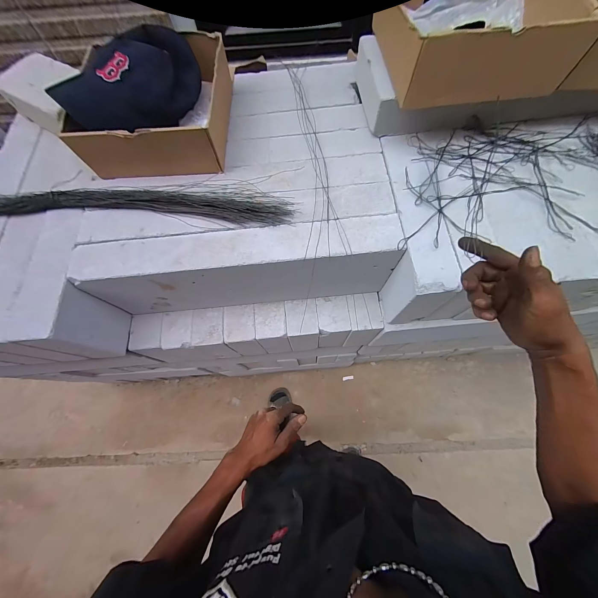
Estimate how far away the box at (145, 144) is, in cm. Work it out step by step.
Edge pixels: (63, 120), (229, 119)
Real span ≈ 32.0 cm
Apparent span = √((229 - 63)² + (120 - 119)²) = 166 px
Focal length ≈ 270 px
Depth = focal length · real span / apparent span = 270 · 32.0 / 166 = 52.0 cm
